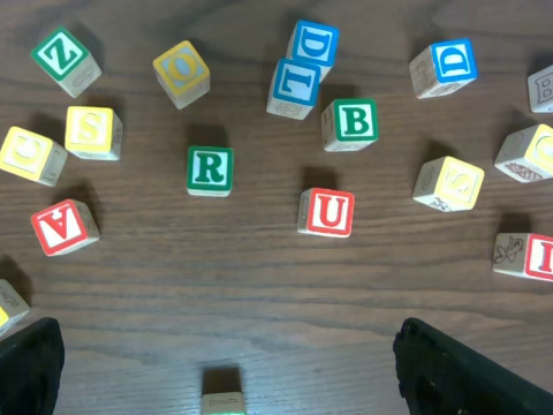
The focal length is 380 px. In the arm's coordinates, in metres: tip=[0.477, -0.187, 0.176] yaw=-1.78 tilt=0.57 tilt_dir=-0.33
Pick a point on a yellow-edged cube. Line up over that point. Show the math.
Yellow-edged cube: pixel (449, 179)
Where the gripper would land: (206, 280)
Gap right in the image: about 0.167 m
Gap up in the image: about 0.071 m
Image right, in the arm's axes = (cos(yaw), sin(yaw)) = (cos(-1.78), sin(-1.78)) = (-0.208, -0.978)
Image up, in the arm's axes = (-sin(yaw), cos(yaw)) = (0.978, -0.208)
Move = gap right * image right + gap up * image up = 0.167 * (-0.208, -0.978) + 0.071 * (0.978, -0.208) = (0.035, -0.178) m
Target = tip + move = (0.477, -0.187) + (0.035, -0.178) = (0.512, -0.365) m
Distance to move = sqrt(0.035^2 + (-0.178)^2) = 0.181 m
Lined up before the move (within 0.02 m)? 0.181 >= 0.02, so no
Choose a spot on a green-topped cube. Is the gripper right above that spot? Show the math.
Green-topped cube: pixel (209, 159)
Where the gripper would land: (206, 280)
Gap right in the image: about 0.000 m
Gap up in the image: about 0.082 m
Image right, in the arm's axes = (cos(yaw), sin(yaw)) = (cos(-1.78), sin(-1.78)) = (-0.208, -0.978)
Image up, in the arm's axes = (-sin(yaw), cos(yaw)) = (0.978, -0.208)
Move = gap right * image right + gap up * image up = 0.000 * (-0.208, -0.978) + 0.082 * (0.978, -0.208) = (0.080, -0.017) m
Target = tip + move = (0.477, -0.187) + (0.080, -0.017) = (0.557, -0.204) m
Distance to move = sqrt(0.080^2 + (-0.017)^2) = 0.082 m
Lined up (within 0.02 m)? 0.082 >= 0.02, so no
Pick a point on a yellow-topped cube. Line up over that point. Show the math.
Yellow-topped cube: pixel (32, 157)
Where the gripper would land: (206, 280)
Gap right in the image: about -0.116 m
Gap up in the image: about 0.082 m
Image right, in the arm's axes = (cos(yaw), sin(yaw)) = (cos(-1.78), sin(-1.78)) = (-0.208, -0.978)
Image up, in the arm's axes = (-sin(yaw), cos(yaw)) = (0.978, -0.208)
Move = gap right * image right + gap up * image up = -0.116 * (-0.208, -0.978) + 0.082 * (0.978, -0.208) = (0.104, 0.096) m
Target = tip + move = (0.477, -0.187) + (0.104, 0.096) = (0.581, -0.091) m
Distance to move = sqrt(0.104^2 + 0.096^2) = 0.142 m
Lined up before the move (within 0.02 m)? 0.142 >= 0.02, so no
